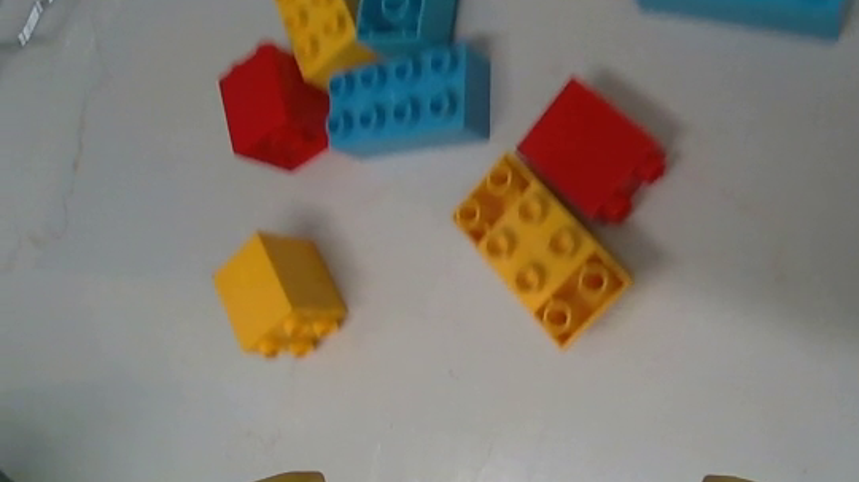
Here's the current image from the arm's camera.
Prompt: If the robot kept only the left half of the image, would the yellow lego at pixel [282, 301] still be visible?
A) yes B) no
Response: A

Prompt: Which direction would be a mistaken instruction for sliding from the yellow lego at pixel [282, 301] over to the red block at pixel [587, 150] in this image, right or left?
A) left B) right
Response: A

Prompt: A caption banner slides in from one edge of the photo. From which edge, top or bottom, must it come to cover the small yellow block at pixel [318, 2] before the yellow lego at pixel [282, 301]?
A) top B) bottom
Response: A

Prompt: Zoomed in at the bottom of this image and scrolling up, which of the red block at pixel [587, 150] or the yellow lego at pixel [282, 301] comes into view first?
A) the red block B) the yellow lego
Response: B

Prompt: Measured horizontally, which is nearer the right border of the photo: the small yellow block at pixel [318, 2] or the red block at pixel [587, 150]?
A) the small yellow block B) the red block
Response: B

